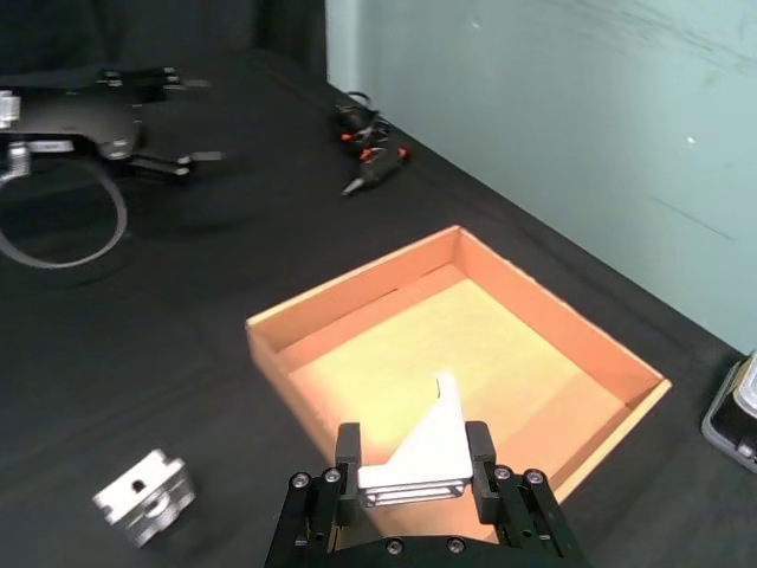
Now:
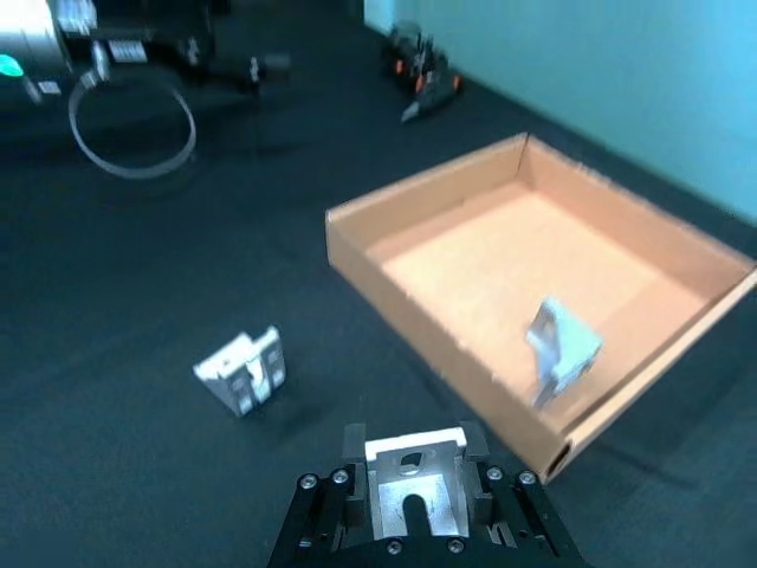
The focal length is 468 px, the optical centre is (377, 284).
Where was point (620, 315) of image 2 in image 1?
[538, 419]
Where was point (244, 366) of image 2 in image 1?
[139, 505]
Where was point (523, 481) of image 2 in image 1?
on the gripper
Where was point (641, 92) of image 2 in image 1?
[586, 158]
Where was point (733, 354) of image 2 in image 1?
[643, 461]
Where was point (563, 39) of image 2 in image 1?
[515, 102]
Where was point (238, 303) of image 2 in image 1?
[154, 409]
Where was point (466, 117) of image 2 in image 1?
[409, 191]
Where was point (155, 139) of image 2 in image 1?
[90, 213]
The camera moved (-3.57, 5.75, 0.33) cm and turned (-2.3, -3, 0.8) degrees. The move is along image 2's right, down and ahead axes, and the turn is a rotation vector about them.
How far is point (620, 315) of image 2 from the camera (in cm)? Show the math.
In image 1: (538, 419)
Lens distortion: small
Corrected for the turn = (538, 419) rotated by (2.3, 3, -0.8) degrees = (566, 399)
Parallax in y = 399 - 315 = 84 px
Pixels from centre = 399 - 284 = 115 px
Depth = (focal length * move down - pixels from centre * move ahead) / parallax = (468 * 5.75 - 115 * 0.33) / 84 = (2691 - 37.95) / 84 = 2653.05 / 84 = 31.6 cm
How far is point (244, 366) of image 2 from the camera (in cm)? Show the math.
In image 1: (139, 505)
Lens distortion: small
Corrected for the turn = (139, 505) rotated by (2.3, 3, -0.8) degrees = (176, 480)
Parallax in y = 480 - 366 = 114 px
Pixels from centre = 480 - 284 = 196 px
Depth = (focal length * move down - pixels from centre * move ahead) / parallax = (468 * 5.75 - 196 * 0.33) / 114 = (2691 - 64.68) / 114 = 2626.32 / 114 = 23.0 cm
